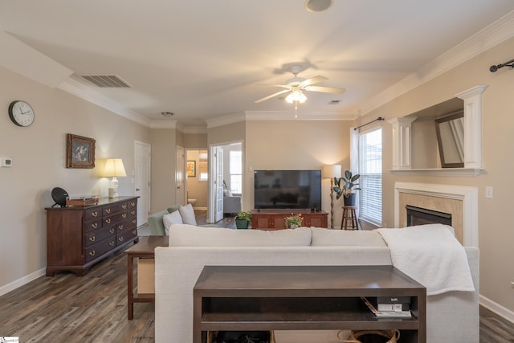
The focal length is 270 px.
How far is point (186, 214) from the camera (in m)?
3.633
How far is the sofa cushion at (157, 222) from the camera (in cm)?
300.0
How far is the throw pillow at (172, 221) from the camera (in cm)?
295.2
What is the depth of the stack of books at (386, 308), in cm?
147.0
